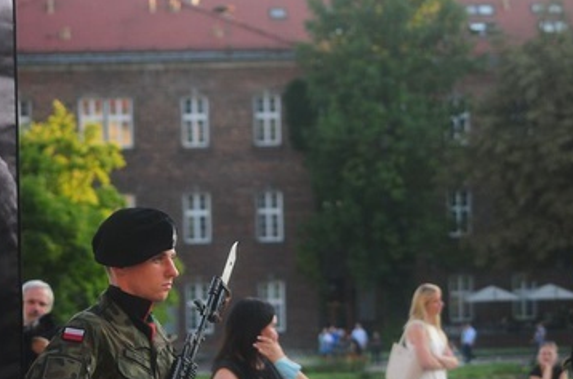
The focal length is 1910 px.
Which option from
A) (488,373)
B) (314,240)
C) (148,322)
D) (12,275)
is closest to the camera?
(12,275)

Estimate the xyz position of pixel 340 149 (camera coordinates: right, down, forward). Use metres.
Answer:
(2.12, -1.58, 75.48)

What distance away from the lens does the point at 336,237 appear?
7639cm

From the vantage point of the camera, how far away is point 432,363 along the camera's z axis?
17677 millimetres

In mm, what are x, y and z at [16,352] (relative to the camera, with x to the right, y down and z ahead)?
(-691, 418, 4903)

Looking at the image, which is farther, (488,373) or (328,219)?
(328,219)

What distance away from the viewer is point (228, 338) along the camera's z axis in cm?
915

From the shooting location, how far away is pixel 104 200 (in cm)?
5912

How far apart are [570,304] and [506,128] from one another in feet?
42.3

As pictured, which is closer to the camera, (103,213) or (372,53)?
(103,213)

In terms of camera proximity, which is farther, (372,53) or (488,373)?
(372,53)

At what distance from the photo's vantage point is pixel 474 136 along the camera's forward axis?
2705 inches

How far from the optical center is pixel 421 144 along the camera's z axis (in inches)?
2937

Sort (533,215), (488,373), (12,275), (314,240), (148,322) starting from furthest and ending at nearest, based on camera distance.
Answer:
(314,240) → (533,215) → (488,373) → (148,322) → (12,275)

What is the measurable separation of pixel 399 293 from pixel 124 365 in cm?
7178

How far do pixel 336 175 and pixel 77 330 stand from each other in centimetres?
7102

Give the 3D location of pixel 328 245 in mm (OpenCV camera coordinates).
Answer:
(1710, 2258, 77074)

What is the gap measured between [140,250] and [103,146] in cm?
5437

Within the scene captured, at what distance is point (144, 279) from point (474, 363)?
5892cm

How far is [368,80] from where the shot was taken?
242 feet

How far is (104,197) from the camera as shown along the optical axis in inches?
2348

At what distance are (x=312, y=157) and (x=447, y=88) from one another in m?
6.44

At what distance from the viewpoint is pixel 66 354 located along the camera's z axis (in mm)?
5686
